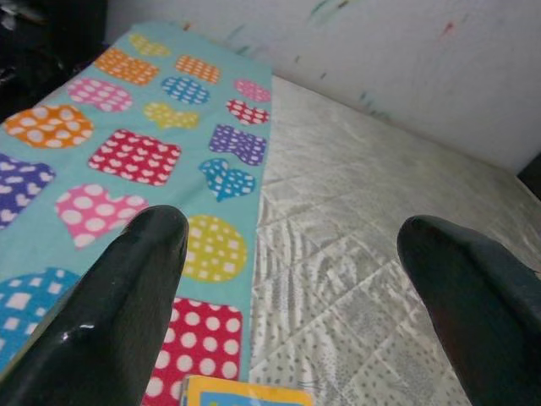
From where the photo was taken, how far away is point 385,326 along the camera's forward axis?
583 millimetres

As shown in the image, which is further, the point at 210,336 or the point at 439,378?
the point at 439,378

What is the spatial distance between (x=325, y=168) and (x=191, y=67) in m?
0.502

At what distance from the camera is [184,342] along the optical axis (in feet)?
1.389

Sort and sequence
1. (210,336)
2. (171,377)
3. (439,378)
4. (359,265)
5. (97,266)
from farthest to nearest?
(359,265)
(439,378)
(210,336)
(171,377)
(97,266)

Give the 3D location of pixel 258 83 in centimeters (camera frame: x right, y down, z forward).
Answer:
(-5.6, -39.4, 114.0)

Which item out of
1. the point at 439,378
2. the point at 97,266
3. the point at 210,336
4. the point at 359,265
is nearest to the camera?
the point at 97,266

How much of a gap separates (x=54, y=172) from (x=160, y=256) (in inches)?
21.99

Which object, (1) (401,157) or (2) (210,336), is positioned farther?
(1) (401,157)

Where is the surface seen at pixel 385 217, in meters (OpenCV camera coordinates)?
(0.270, 0.038, 0.848)

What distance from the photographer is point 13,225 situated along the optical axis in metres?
0.441

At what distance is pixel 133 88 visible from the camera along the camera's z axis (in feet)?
2.637

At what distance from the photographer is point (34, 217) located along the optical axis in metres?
0.461

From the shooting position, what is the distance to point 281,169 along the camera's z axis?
2.696 feet

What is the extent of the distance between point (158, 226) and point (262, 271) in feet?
1.620

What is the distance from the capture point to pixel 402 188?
3.337ft

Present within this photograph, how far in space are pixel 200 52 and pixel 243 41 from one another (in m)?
0.200

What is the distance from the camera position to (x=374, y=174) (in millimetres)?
1005

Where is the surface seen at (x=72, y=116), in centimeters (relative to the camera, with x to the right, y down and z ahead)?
(-37.9, -16.0, 63.9)

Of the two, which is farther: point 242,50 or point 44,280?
point 242,50

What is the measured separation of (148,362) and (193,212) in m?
0.530

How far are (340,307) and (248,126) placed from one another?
0.530 metres

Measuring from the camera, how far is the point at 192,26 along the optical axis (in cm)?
120.9
